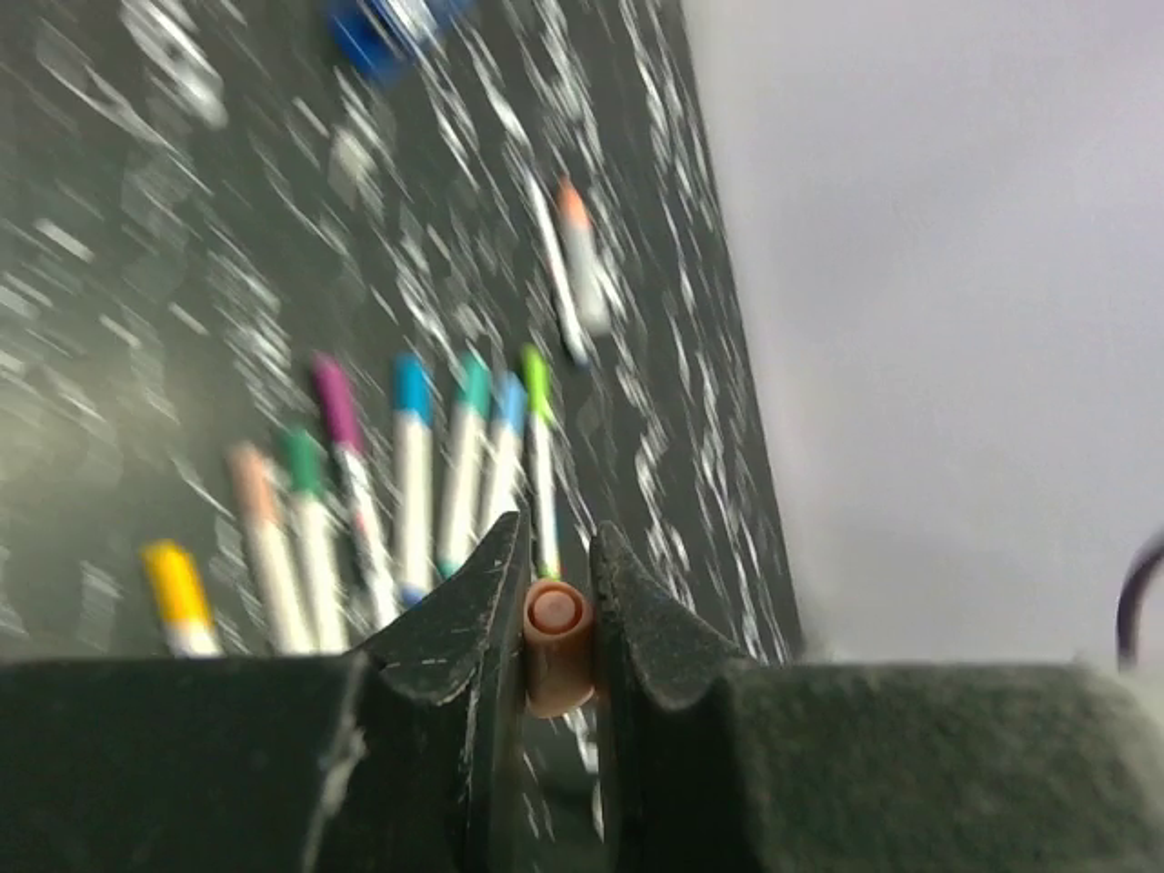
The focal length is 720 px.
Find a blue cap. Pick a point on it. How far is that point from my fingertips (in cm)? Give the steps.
Where the fingertips would meet: pixel (560, 532), depth ~ 14.9 cm
Blue cap: pixel (511, 391), depth ~ 42.4 cm
Ahead = object depth - fingertip depth = 42.4 - 14.9 = 27.5 cm
Right of the fingertips ~ -3.2 cm
Down from the fingertips ~ -4.8 cm
Straight-line distance = sqrt(ahead**2 + right**2 + down**2) = sqrt(27.5**2 + (-3.2)**2 + (-4.8)**2) = 28.1 cm
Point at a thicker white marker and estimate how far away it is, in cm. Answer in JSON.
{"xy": [470, 410], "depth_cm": 39.6}
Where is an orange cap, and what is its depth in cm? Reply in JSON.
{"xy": [559, 617], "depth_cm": 11.9}
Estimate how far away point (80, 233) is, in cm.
25.9
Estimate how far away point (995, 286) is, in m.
0.635
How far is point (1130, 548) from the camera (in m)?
0.619
